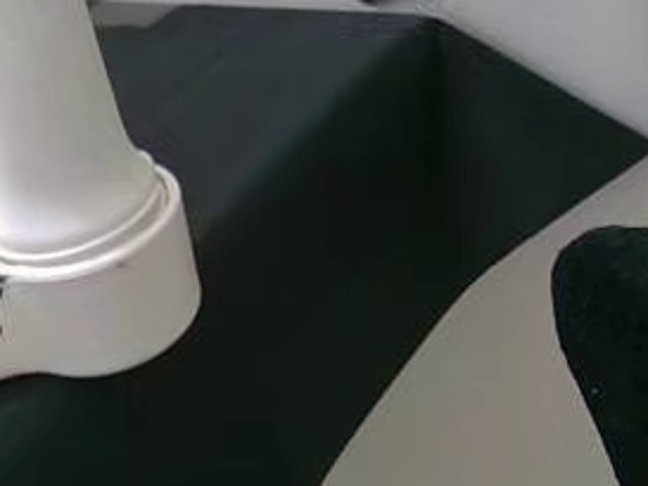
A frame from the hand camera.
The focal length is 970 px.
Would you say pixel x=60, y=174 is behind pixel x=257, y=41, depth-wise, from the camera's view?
No
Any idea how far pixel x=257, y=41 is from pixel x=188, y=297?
About 22.9cm
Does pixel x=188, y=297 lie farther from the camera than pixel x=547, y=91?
No
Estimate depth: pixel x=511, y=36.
About 46.8cm
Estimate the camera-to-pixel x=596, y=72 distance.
About 45.3cm
